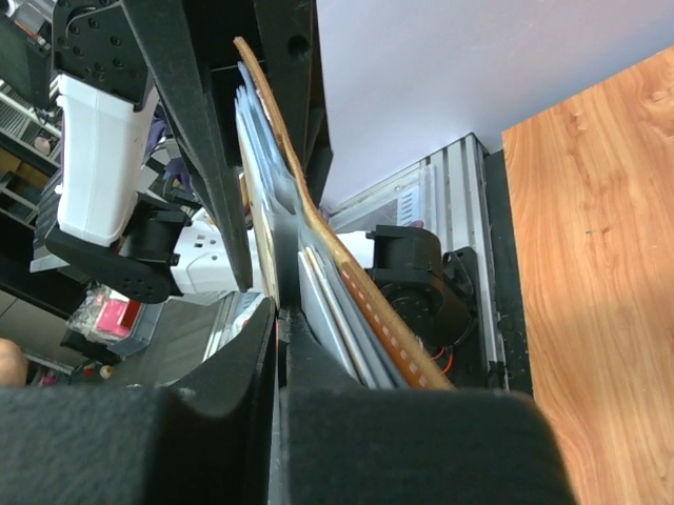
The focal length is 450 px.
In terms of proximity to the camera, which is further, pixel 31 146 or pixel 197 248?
pixel 31 146

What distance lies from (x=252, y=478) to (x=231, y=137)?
13.3 centimetres

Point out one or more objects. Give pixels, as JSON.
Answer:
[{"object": "tan credit card", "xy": [261, 248]}]

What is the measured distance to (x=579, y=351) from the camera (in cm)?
41.5

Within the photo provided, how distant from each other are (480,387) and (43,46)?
589mm

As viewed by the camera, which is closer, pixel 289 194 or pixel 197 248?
pixel 289 194

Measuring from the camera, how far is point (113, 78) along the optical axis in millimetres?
266

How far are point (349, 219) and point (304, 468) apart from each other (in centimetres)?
75.0

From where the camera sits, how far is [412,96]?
64.2 centimetres

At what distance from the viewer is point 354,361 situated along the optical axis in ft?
0.30

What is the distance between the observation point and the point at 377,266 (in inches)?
16.66

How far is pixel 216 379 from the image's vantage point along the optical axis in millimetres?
80

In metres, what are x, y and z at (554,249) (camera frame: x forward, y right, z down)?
(0.487, 0.224, -0.003)

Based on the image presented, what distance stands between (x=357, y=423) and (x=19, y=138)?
4.80 meters

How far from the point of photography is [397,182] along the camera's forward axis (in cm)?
74.2

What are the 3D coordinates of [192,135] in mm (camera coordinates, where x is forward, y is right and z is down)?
(156, -51, -41)

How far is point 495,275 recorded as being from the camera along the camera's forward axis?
53.7 cm

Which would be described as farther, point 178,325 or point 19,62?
point 178,325
